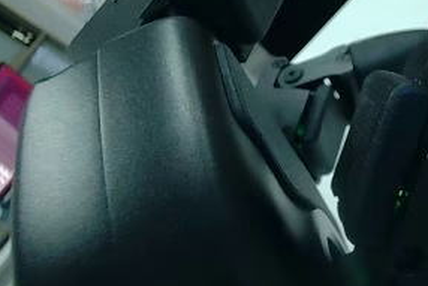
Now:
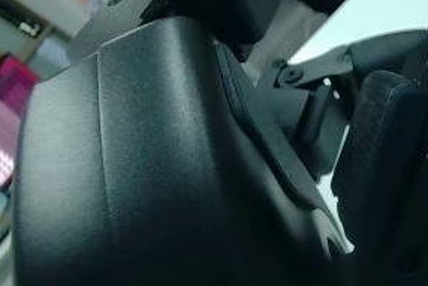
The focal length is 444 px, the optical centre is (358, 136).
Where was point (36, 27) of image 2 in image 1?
[29, 35]
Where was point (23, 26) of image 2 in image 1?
[16, 34]
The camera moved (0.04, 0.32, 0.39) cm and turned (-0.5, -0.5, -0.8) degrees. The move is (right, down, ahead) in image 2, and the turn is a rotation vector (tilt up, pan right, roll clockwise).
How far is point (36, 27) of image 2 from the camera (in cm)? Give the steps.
In image 1: (29, 35)
Lens distortion: small
Corrected for the turn = (29, 35) rotated by (0.5, 0.5, 0.8) degrees = (36, 27)
Shift in x = 36 - 36 = 0 px, too small to triangulate
Estimated depth ≈ 257.9 cm
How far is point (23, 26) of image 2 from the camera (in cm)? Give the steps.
In image 1: (16, 34)
Lens distortion: small
Corrected for the turn = (16, 34) rotated by (0.5, 0.5, 0.8) degrees = (23, 26)
Shift in x = 23 - 23 = 0 px, too small to triangulate
Estimated depth ≈ 255.0 cm
